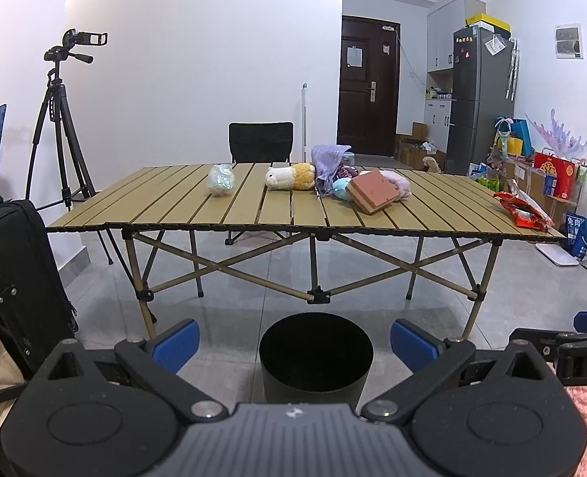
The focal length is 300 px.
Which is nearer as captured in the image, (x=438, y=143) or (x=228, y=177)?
(x=228, y=177)

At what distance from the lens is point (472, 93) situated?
7.746ft

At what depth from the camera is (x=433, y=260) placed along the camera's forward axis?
0.591m

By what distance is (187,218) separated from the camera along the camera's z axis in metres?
0.519

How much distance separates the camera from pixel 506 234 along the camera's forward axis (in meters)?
0.494

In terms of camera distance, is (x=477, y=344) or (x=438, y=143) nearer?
(x=477, y=344)

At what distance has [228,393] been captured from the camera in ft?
2.361

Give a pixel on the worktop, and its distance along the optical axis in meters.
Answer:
[169, 205], 0.585 meters

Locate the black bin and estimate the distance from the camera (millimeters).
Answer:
(315, 357), 667 millimeters

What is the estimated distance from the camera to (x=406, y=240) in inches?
64.43

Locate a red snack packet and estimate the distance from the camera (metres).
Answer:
[524, 211], 0.535 metres

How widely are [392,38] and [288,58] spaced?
2885 mm

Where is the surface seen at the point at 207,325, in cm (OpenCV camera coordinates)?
(-29.4, 29.6, 97.0)

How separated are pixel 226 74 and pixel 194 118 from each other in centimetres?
39.7

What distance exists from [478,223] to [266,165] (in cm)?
66.1

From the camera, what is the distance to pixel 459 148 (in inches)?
108.90

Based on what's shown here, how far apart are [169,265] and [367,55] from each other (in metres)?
4.058

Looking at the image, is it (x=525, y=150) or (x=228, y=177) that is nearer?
(x=228, y=177)

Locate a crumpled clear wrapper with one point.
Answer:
(220, 179)

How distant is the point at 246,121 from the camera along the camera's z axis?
2019 mm

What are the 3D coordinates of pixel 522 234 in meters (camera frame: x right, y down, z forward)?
(0.478, -0.012, 0.493)
